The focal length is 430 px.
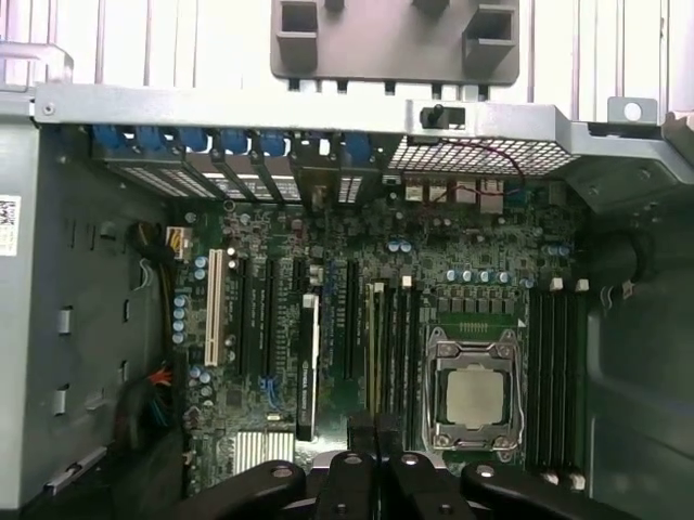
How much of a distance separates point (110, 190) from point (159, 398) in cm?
14.2

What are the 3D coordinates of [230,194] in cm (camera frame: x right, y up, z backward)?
(-8.2, 5.2, -30.9)

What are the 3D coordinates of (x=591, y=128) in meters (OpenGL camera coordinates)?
(0.119, 0.067, -0.205)

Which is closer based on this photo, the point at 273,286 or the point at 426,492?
the point at 426,492

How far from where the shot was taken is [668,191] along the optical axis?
224 mm

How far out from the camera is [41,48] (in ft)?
0.698

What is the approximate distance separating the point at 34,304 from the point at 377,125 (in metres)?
0.168

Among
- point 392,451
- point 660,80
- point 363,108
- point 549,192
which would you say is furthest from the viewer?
point 660,80

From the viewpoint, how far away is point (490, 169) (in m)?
0.291

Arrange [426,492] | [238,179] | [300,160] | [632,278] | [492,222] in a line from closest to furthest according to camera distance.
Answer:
[426,492] → [300,160] → [238,179] → [632,278] → [492,222]

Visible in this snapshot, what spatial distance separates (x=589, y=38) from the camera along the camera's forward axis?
14.37 inches

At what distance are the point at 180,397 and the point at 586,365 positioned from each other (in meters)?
0.311

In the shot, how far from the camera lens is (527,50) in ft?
1.190

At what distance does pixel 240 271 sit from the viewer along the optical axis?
12.64 inches

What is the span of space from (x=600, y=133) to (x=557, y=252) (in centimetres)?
14.6

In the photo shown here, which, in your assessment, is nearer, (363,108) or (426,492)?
(426,492)

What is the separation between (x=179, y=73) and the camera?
35.1 cm

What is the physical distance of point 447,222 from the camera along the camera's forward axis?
0.324 m

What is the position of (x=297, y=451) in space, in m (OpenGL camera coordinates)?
(-0.036, -0.139, -0.322)

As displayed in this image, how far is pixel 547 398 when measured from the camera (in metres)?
0.332

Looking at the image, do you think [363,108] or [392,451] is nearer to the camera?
[392,451]

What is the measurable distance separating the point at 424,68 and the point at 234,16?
0.163m

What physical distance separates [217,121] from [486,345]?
0.252m
